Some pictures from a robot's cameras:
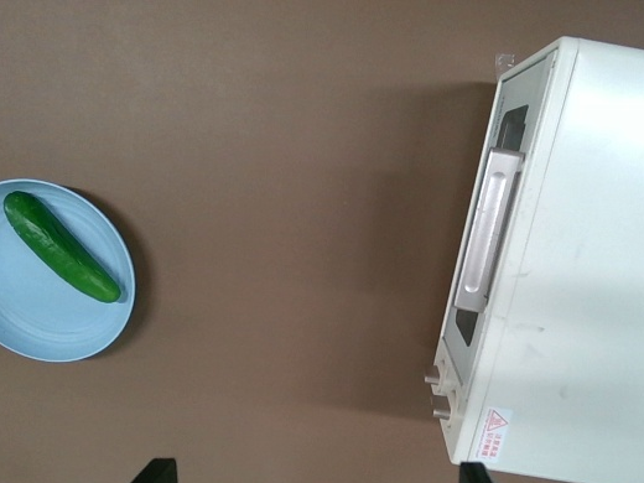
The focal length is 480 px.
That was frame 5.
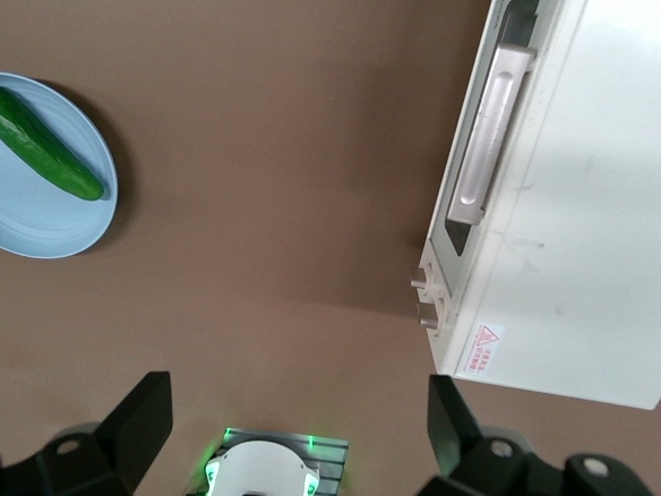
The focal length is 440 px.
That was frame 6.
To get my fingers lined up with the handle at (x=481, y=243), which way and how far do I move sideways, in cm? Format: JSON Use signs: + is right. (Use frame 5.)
{"right_cm": 11}

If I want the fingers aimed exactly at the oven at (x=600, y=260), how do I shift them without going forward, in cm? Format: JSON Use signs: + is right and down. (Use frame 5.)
{"right_cm": 20, "down_cm": -5}

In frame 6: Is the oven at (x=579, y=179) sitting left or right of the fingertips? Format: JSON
{"result": "right"}

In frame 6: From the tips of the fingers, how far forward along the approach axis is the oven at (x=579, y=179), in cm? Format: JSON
{"result_cm": 17}

